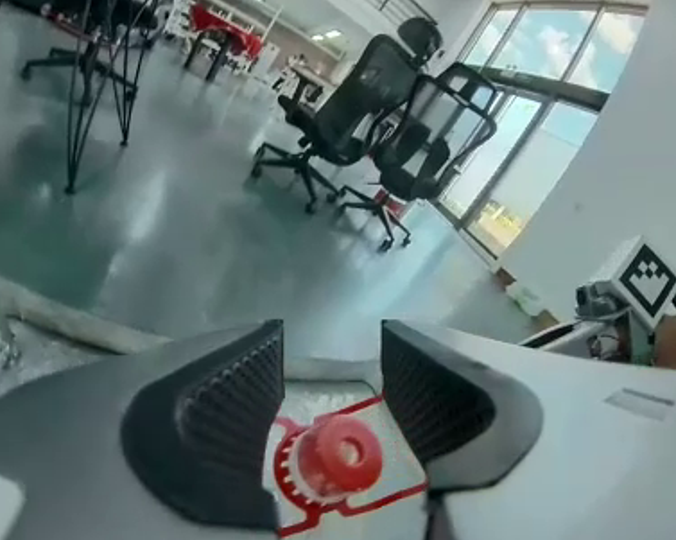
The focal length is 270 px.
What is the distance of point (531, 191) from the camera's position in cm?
305.6

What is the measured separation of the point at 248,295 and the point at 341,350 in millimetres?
330

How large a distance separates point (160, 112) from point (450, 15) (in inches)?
259.49

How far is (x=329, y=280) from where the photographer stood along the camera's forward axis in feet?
3.639

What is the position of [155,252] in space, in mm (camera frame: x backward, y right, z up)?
(-691, -515, 26)

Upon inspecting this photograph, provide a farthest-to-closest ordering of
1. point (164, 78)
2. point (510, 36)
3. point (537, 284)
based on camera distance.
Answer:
point (510, 36), point (537, 284), point (164, 78)

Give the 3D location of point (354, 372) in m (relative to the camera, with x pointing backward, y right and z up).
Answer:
(-0.911, 0.052, -0.338)

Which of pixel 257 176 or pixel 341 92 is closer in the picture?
pixel 341 92

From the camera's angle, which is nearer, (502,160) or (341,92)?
(341,92)

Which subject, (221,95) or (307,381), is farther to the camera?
(221,95)

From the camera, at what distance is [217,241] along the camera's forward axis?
0.886 m

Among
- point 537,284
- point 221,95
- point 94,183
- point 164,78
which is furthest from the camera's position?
point 537,284

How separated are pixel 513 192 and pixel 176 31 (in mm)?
6306

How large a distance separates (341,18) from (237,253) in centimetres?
614.5

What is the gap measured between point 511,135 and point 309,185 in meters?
3.649

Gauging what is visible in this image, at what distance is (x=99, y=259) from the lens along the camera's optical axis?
0.558 m

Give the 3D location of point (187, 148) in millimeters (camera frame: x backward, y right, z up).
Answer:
(-1186, -789, 590)

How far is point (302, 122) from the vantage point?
1270mm

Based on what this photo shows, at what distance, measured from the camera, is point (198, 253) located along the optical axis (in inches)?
31.34

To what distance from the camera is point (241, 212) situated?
108.7 cm

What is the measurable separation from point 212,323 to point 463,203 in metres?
4.156

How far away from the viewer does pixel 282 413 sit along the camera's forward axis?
728 millimetres

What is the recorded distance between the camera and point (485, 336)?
60.58 inches
